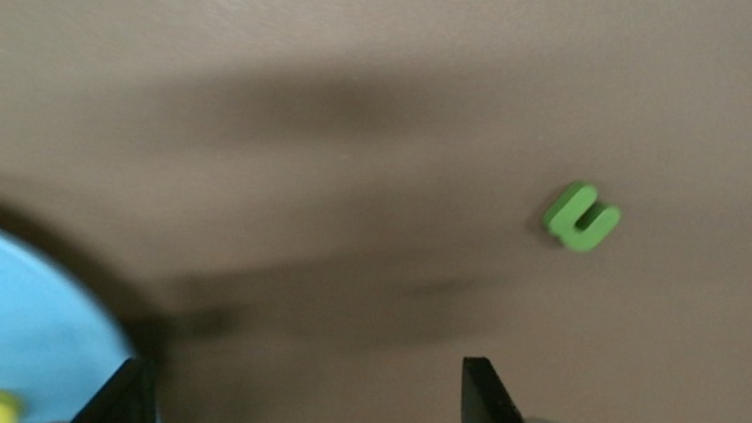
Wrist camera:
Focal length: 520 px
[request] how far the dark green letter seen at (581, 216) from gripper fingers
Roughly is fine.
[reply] 5 in.
